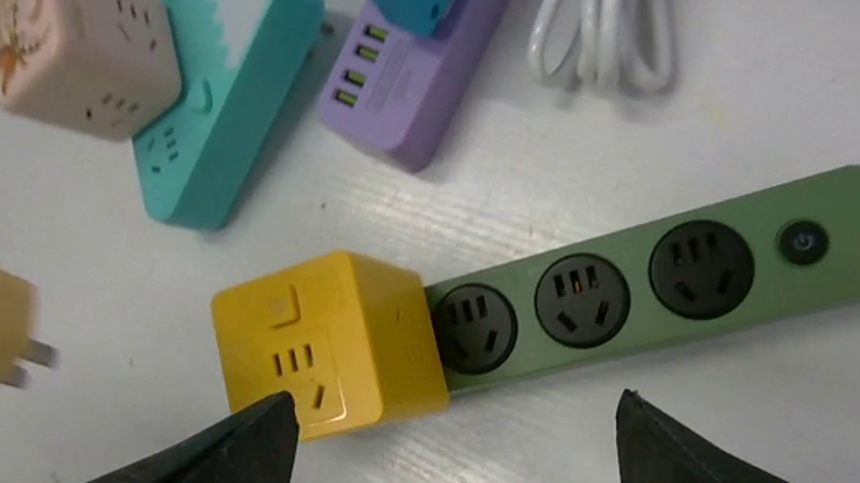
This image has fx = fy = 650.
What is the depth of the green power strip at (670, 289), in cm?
23.8
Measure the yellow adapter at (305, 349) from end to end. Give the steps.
Physical span ≈ 7.8 cm
Edge pixels: (223, 368), (430, 322)
Span in pixels = √((430 - 223)² + (368 - 322)²) = 212 px
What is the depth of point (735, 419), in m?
0.255
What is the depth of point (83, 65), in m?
0.266
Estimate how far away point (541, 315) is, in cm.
25.1
